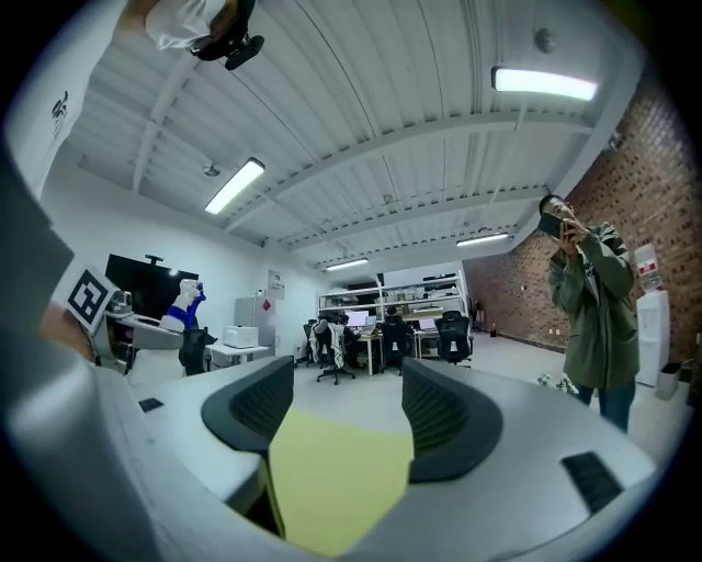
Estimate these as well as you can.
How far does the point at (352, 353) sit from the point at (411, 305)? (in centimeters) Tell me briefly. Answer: About 196 cm, straight-line.
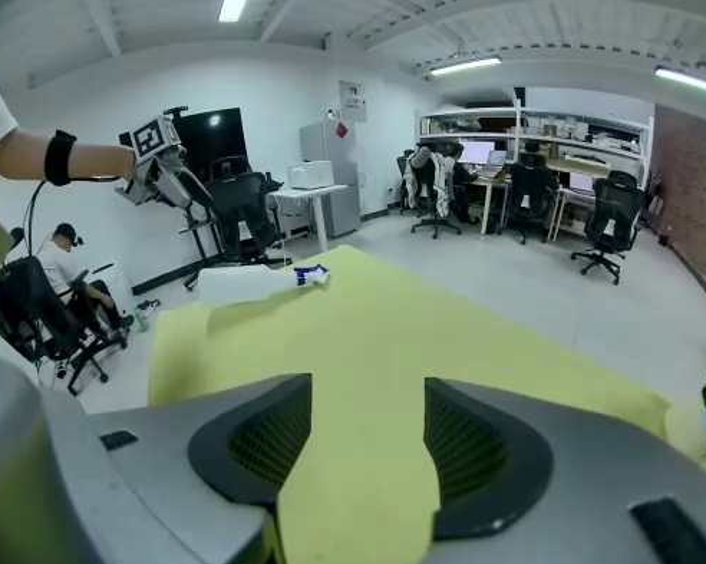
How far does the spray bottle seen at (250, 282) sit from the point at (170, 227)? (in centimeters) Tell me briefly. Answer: About 254 cm, straight-line.
